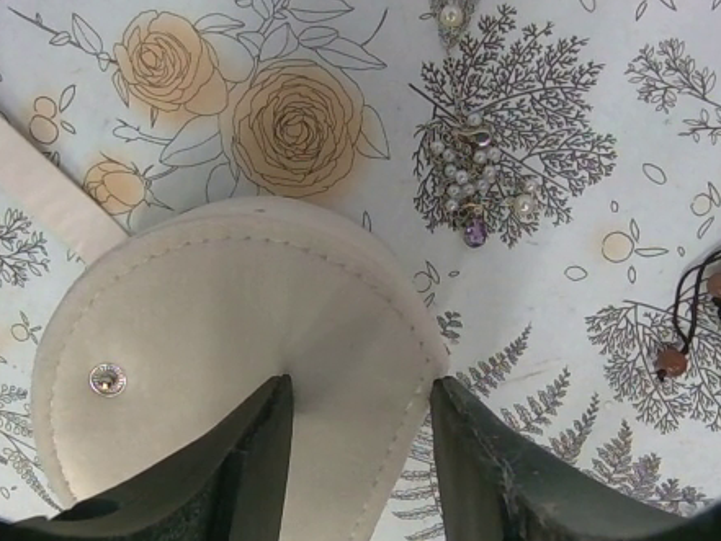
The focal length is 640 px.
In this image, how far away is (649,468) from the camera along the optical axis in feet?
0.649

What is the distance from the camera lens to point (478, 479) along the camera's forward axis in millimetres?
87

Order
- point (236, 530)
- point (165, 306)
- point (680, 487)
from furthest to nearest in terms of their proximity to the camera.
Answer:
point (680, 487), point (165, 306), point (236, 530)

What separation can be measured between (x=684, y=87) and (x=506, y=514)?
0.488 ft

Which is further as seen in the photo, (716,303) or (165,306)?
(716,303)

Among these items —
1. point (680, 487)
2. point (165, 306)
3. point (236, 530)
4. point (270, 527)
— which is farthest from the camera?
point (680, 487)

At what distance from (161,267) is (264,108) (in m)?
0.067

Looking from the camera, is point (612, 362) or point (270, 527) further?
point (612, 362)

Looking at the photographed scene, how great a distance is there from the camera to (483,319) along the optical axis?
0.193 meters

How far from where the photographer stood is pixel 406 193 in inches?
7.38

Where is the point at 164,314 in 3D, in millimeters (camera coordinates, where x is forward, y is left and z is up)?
(142, 43, -10)

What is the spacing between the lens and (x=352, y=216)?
19.0 cm

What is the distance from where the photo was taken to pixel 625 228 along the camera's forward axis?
18.5 centimetres

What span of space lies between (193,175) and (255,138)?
0.85 inches

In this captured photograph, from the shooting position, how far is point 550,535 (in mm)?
60

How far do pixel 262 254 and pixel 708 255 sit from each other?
0.130 m

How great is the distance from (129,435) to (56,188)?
0.282 feet

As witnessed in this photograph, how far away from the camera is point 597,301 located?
189 mm

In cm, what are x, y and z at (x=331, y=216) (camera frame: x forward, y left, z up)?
(17.5, 0.8, 1.4)

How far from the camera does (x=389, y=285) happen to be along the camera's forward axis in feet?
0.462

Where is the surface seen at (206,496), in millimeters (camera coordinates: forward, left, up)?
(79, 19, -29)

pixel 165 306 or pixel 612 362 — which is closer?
pixel 165 306
